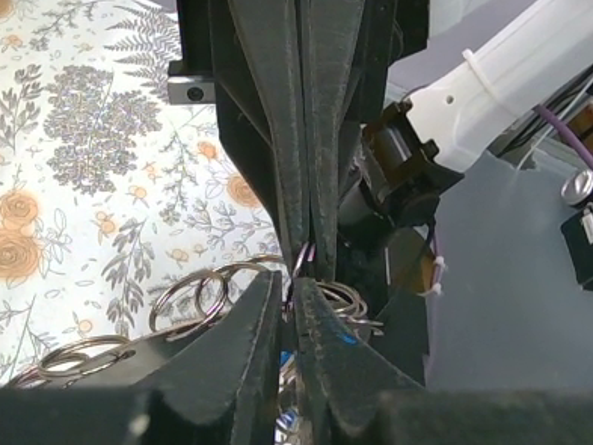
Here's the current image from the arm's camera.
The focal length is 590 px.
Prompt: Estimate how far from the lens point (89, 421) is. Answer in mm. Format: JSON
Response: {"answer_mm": 33}

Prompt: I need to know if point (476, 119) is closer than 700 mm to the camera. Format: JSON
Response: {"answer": true}

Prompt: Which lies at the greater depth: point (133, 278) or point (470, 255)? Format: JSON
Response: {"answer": "point (470, 255)"}

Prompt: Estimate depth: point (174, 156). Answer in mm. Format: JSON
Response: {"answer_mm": 549}

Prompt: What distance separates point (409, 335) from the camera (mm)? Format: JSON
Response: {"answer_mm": 551}

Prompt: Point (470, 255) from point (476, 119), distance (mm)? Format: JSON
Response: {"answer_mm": 242}

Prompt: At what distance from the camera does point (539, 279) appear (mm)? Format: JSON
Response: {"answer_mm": 694}

